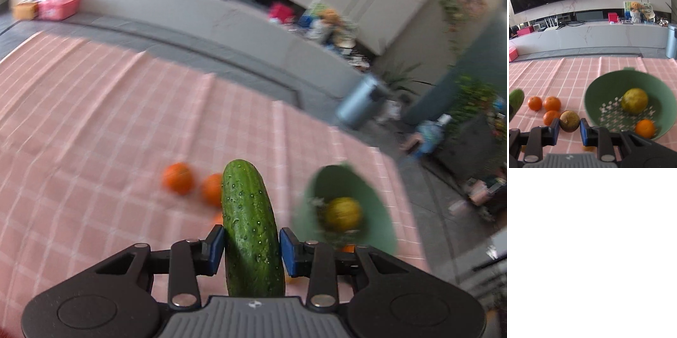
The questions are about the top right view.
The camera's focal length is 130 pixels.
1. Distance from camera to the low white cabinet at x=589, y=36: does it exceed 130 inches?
nope
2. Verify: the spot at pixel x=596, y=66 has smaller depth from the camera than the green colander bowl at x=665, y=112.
nope
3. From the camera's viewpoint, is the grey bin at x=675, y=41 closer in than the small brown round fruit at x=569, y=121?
nope
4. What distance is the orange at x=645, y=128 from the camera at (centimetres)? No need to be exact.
23 centimetres
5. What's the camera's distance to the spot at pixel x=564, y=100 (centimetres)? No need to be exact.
36 centimetres
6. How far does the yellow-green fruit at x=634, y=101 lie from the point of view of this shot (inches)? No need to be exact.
11 inches
